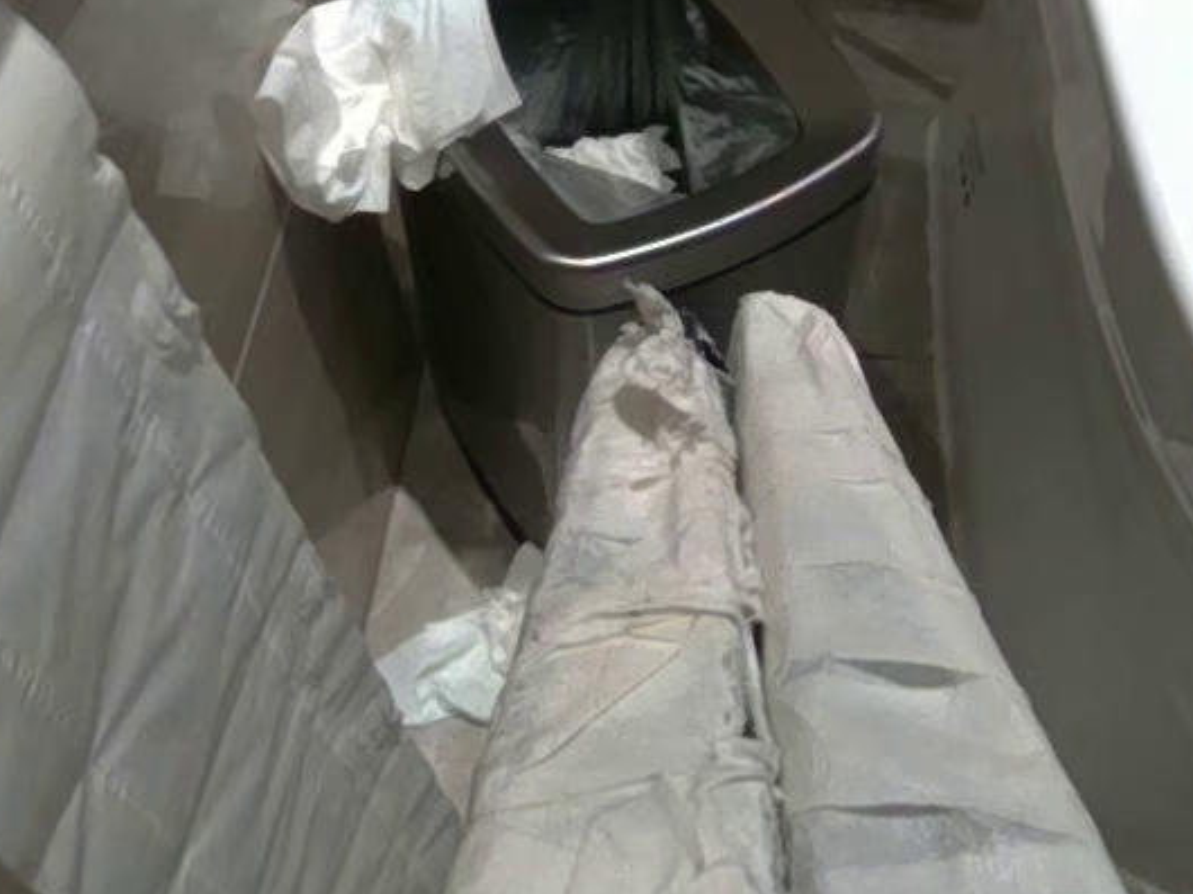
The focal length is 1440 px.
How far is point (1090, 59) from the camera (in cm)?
47.6
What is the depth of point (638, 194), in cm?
69.3
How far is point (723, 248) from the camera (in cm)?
60.2
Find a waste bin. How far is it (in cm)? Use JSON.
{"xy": [662, 39], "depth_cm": 72.8}
